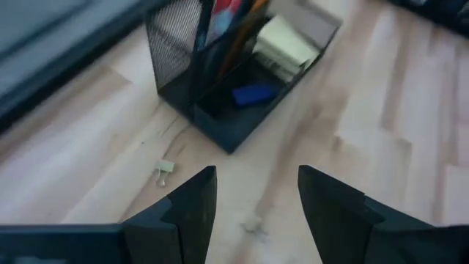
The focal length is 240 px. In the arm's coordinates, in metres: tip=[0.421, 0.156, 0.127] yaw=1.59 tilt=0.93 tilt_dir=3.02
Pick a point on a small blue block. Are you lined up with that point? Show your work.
Small blue block: pixel (253, 94)
Going straight down, the gripper lands at: (226, 226)
Error right in the picture ~ 0.026 m
Error up in the picture ~ 0.141 m
Picture right, in the arm's axes = (cos(yaw), sin(yaw)) = (cos(1.59), sin(1.59)) = (-0.019, 1.000)
Picture up, in the arm's axes = (-sin(yaw), cos(yaw)) = (-1.000, -0.019)
Move = error right * picture right + error up * picture up = 0.026 * (-0.019, 1.000) + 0.141 * (-1.000, -0.019) = (-0.141, 0.023) m
New position = tip + move = (0.421, 0.156) + (-0.141, 0.023) = (0.280, 0.179) m
Length of the move = sqrt((-0.141)**2 + 0.023**2) = 0.143 m
Lined up (within 0.02 m)? 0.143 >= 0.02, so no
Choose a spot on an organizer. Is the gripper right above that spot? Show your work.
Organizer: pixel (194, 85)
Going straight down, the gripper lands at: (226, 226)
Error right in the picture ~ -0.039 m
Error up in the picture ~ 0.122 m
Picture right, in the arm's axes = (cos(yaw), sin(yaw)) = (cos(1.59), sin(1.59)) = (-0.019, 1.000)
Picture up, in the arm's axes = (-sin(yaw), cos(yaw)) = (-1.000, -0.019)
Move = error right * picture right + error up * picture up = -0.039 * (-0.019, 1.000) + 0.122 * (-1.000, -0.019) = (-0.121, -0.041) m
New position = tip + move = (0.421, 0.156) + (-0.121, -0.041) = (0.300, 0.115) m
Length of the move = sqrt((-0.121)**2 + (-0.041)**2) = 0.128 m
Lined up (within 0.02 m)? 0.128 >= 0.02, so no
